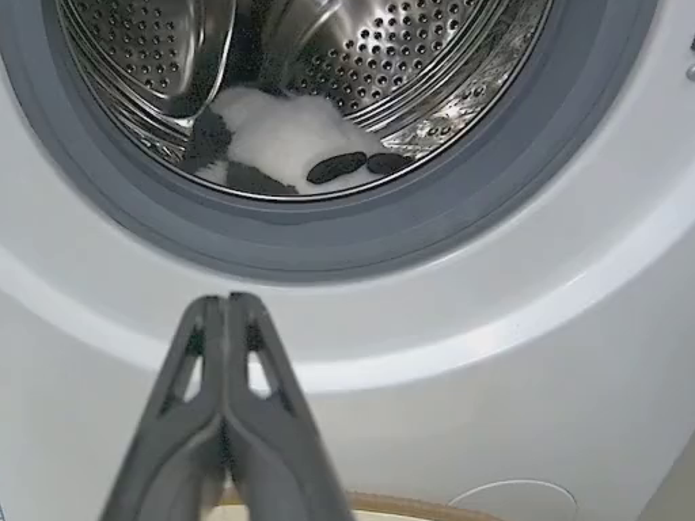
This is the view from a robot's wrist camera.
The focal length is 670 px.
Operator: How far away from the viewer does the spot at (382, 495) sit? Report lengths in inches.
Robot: roughly 21.3 in
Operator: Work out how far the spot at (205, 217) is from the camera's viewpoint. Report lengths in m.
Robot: roughly 0.451 m
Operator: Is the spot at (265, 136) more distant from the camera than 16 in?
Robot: yes
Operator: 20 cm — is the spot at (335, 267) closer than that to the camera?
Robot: no
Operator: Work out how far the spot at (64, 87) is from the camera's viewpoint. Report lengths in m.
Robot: roughly 0.375 m
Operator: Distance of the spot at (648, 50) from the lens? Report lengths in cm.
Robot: roughly 41.0 cm
